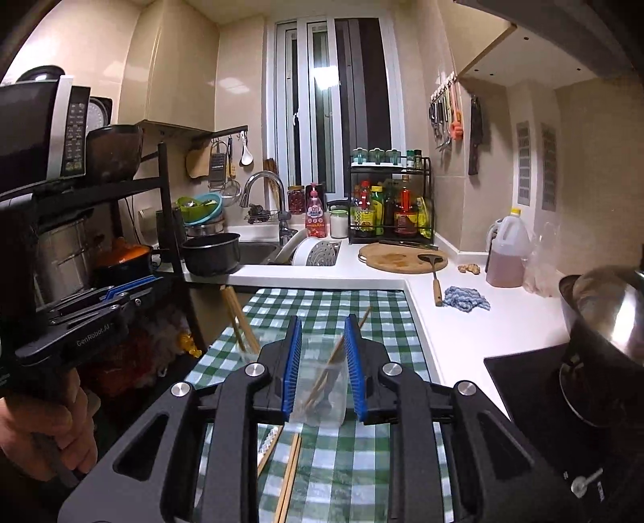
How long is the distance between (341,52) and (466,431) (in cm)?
161.2

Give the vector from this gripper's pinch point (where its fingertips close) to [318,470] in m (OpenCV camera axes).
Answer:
(-0.006, 0.250, 0.124)

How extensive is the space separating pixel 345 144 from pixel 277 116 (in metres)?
0.45

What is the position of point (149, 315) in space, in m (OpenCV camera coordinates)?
(-0.680, 0.206, 0.785)

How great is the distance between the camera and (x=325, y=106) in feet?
3.90

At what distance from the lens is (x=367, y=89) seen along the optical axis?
1104 mm

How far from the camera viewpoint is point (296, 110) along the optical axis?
1236mm

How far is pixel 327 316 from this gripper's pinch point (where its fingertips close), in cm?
53.6

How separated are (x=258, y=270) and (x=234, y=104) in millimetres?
1016

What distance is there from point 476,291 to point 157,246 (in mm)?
1371

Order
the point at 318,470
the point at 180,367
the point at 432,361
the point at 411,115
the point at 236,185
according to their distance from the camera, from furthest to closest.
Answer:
the point at 236,185 > the point at 411,115 > the point at 180,367 > the point at 432,361 > the point at 318,470

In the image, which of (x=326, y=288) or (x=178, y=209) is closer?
(x=326, y=288)

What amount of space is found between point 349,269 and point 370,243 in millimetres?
332

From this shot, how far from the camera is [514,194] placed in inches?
26.34

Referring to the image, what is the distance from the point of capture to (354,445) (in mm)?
293

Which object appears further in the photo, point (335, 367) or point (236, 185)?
point (236, 185)

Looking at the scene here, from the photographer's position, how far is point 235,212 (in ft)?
4.41

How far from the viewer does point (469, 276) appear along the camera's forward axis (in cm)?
72.0

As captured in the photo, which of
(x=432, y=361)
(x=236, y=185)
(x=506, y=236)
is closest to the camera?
(x=432, y=361)

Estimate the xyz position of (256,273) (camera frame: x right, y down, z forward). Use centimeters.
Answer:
(-22.4, 3.6, 82.9)

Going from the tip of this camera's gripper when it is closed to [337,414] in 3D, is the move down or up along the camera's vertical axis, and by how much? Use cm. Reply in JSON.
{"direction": "down", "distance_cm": 19.0}

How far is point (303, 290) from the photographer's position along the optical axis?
807mm

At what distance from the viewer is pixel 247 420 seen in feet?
0.19

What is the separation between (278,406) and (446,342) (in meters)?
0.46

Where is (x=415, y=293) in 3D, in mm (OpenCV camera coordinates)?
(255, 82, 638)

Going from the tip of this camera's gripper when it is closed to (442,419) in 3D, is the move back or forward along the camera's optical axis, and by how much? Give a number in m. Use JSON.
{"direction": "back", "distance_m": 0.067}

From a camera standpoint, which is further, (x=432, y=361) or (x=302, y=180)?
(x=302, y=180)
